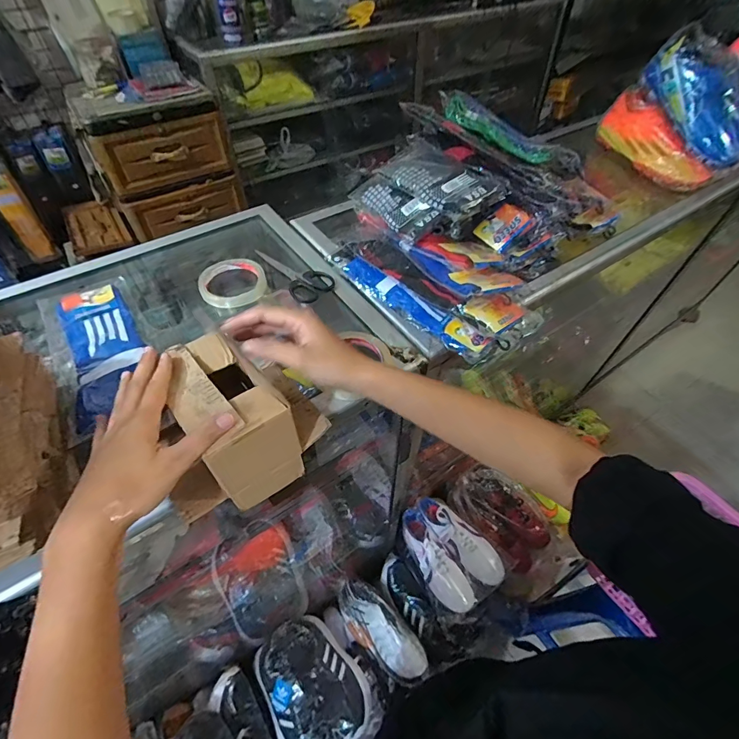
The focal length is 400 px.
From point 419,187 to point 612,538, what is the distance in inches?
18.86

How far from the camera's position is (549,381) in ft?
5.332

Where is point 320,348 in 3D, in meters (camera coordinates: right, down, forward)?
(-0.043, -0.018, 0.350)

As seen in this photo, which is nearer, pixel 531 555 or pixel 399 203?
pixel 399 203

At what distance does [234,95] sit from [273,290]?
52.62 inches

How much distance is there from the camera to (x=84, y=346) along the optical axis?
0.475 meters

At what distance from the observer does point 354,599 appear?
3.195 feet

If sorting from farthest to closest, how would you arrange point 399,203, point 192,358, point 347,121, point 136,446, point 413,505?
1. point 347,121
2. point 413,505
3. point 399,203
4. point 192,358
5. point 136,446

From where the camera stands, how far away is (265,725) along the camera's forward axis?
2.792ft

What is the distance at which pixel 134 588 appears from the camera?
0.459 meters

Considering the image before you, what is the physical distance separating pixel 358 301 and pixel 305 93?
1505mm

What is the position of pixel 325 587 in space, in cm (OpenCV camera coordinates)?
(-11.9, 58.7, 107.4)

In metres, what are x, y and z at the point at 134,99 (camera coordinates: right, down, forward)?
(-0.745, -0.855, 1.267)

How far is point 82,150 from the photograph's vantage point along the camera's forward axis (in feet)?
4.686

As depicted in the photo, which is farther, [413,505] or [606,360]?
[606,360]

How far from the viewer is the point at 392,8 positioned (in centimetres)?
178.3

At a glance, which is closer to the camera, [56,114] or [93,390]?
[93,390]

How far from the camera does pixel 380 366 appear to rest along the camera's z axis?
36.1cm

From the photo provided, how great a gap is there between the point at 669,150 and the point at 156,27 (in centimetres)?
164.3

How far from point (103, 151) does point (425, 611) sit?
1.631 meters

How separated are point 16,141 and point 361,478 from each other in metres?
1.646

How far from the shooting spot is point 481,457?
37.6 cm

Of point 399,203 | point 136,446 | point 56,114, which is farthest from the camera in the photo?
point 56,114
